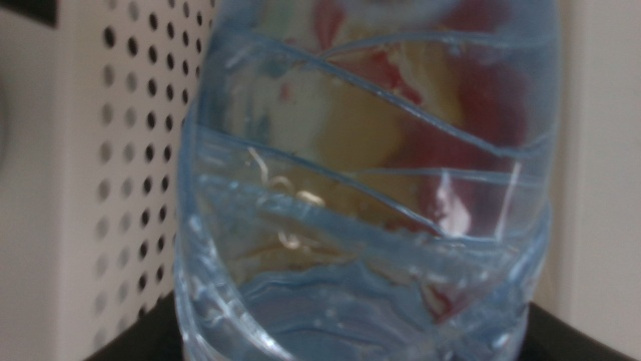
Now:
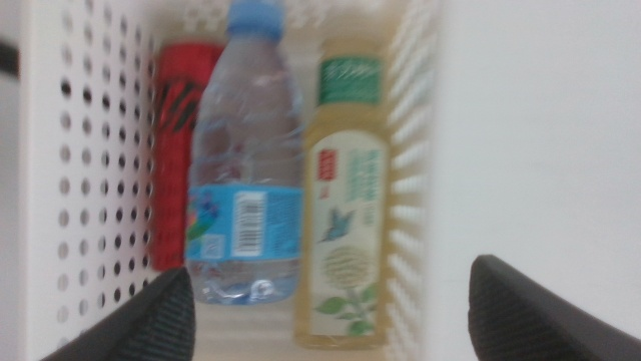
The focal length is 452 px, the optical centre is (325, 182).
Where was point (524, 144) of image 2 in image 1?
out of view
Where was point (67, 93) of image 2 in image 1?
moved
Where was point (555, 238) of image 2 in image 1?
out of view
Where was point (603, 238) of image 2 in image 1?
out of view
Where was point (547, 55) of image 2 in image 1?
out of view
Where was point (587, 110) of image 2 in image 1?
out of view
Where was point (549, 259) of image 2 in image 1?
out of view
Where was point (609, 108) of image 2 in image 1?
out of view
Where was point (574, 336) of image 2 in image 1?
on the gripper
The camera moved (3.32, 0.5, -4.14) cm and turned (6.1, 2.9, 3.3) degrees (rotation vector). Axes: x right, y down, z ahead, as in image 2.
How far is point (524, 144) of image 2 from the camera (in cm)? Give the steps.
Match in image 1: out of view, so can't triangulate
Estimated depth ≈ 32.9 cm
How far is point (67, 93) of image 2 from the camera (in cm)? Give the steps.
Match in image 1: it moved, so can't triangulate
Estimated depth ≈ 22.8 cm
